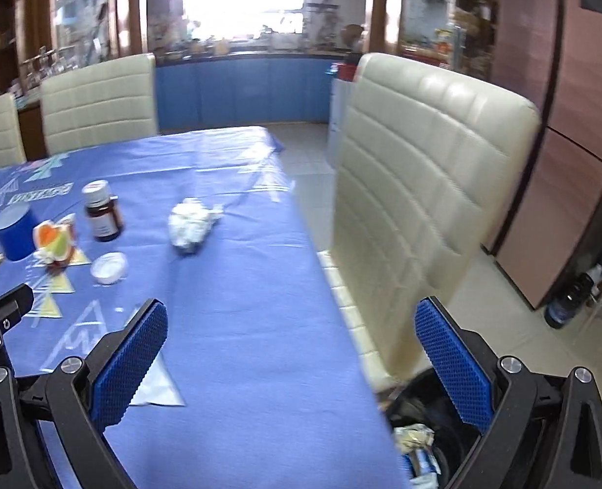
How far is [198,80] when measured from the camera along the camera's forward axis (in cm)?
261.7

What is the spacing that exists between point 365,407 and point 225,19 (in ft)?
11.897

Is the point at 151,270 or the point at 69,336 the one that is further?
the point at 151,270

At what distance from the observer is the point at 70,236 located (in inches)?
11.61

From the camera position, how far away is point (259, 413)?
19.2 cm

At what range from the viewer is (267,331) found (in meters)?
0.250

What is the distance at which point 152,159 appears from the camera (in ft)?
1.669

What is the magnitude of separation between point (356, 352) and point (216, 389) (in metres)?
0.120

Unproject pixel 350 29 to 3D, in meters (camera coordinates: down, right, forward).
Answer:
(-2.535, 0.621, 2.903)

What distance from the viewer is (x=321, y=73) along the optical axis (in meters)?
2.850

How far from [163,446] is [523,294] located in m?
1.627

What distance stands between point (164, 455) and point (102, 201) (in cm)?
28.4

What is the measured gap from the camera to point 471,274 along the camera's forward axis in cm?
138.4

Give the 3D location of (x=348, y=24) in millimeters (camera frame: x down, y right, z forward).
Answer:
(-2609, 602, 2882)

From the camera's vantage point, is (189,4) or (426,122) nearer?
(426,122)

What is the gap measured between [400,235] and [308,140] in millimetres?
2498

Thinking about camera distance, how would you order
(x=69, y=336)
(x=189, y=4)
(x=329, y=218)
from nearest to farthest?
(x=69, y=336)
(x=329, y=218)
(x=189, y=4)

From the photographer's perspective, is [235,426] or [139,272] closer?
[235,426]

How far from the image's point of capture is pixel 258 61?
2.644 m

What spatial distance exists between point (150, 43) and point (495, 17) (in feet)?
11.151

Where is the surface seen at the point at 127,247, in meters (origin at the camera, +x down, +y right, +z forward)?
(0.007, -0.206, 0.319)

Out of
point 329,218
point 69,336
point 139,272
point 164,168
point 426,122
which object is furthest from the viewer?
point 329,218

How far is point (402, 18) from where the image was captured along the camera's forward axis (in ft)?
4.282
